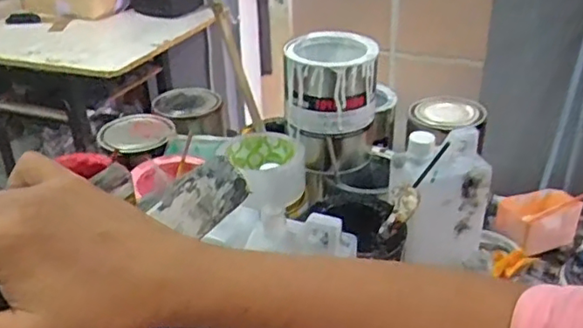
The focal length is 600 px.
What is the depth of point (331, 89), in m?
0.679
